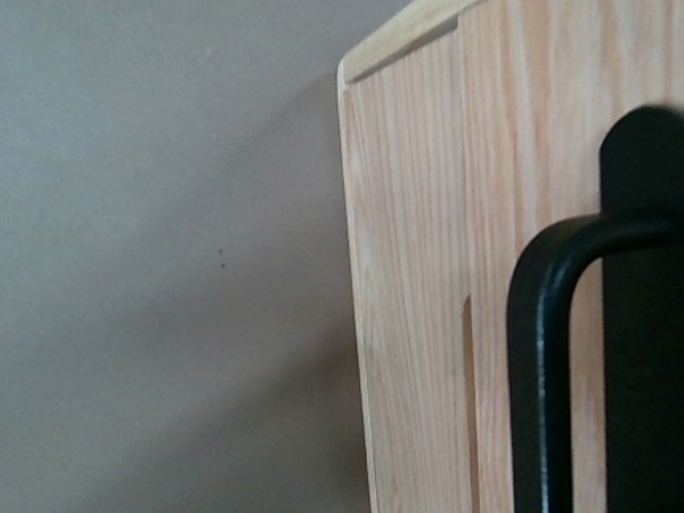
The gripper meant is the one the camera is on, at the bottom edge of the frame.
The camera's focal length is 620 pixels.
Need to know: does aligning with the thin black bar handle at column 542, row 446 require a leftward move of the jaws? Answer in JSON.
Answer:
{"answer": false}
